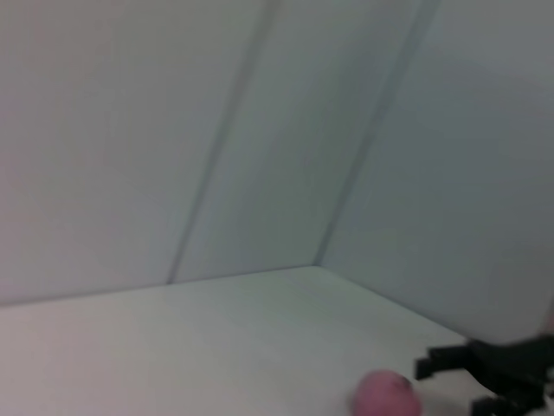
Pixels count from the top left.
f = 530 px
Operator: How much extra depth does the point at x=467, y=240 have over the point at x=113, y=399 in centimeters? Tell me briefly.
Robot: Approximately 44.5 cm.
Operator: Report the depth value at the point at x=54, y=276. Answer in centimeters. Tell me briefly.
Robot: Close to 48.5 cm.
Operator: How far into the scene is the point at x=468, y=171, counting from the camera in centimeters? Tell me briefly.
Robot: Roughly 83.2 cm.
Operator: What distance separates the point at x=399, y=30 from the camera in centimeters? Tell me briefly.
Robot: Somewhere near 75.7 cm.
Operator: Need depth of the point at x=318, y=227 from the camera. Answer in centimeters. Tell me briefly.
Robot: The depth is 83.7 cm.
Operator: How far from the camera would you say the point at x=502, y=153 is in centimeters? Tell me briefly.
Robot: It's roughly 80.9 cm from the lens.
